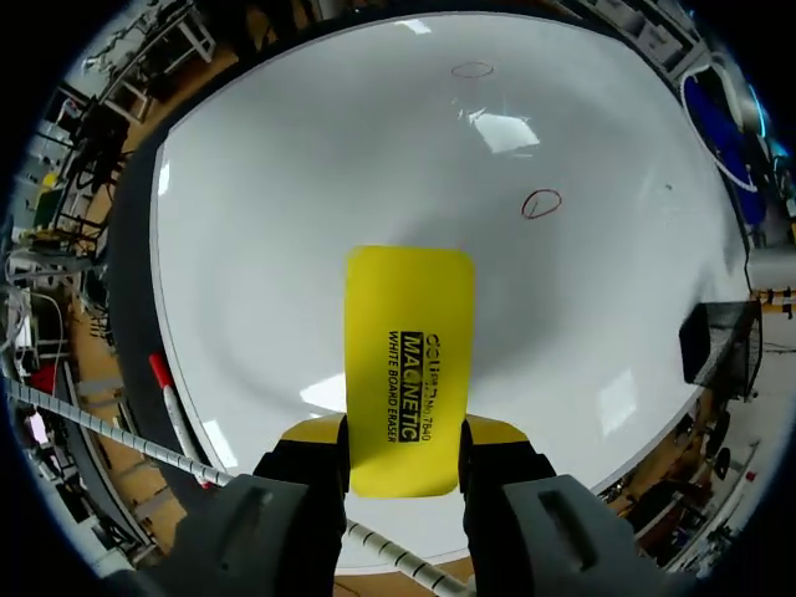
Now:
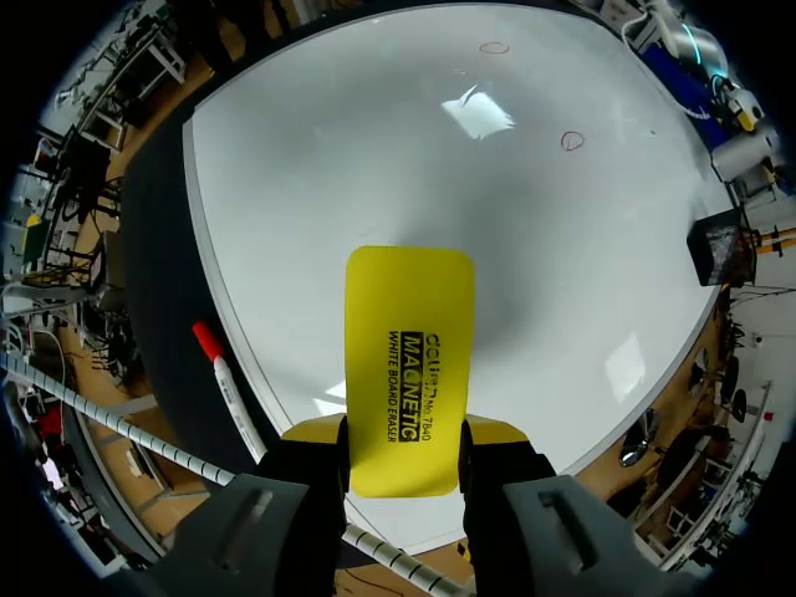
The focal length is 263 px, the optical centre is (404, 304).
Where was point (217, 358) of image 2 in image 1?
[166, 387]
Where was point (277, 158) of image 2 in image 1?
[211, 214]
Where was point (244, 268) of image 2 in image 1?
[181, 320]
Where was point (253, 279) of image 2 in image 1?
[187, 332]
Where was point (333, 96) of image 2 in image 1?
[269, 141]
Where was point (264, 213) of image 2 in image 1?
[196, 272]
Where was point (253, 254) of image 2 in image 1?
[187, 310]
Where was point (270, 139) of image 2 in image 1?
[209, 190]
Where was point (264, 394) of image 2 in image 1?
[196, 426]
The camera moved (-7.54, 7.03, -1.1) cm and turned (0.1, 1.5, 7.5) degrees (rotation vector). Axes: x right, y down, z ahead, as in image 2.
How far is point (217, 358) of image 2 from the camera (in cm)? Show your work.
Match in image 1: (166, 387)
Lens distortion: too large to triangulate
Depth ~ 17.6 cm
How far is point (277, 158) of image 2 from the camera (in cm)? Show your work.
Match in image 1: (211, 214)
Lens distortion: too large to triangulate
Depth ~ 18.3 cm
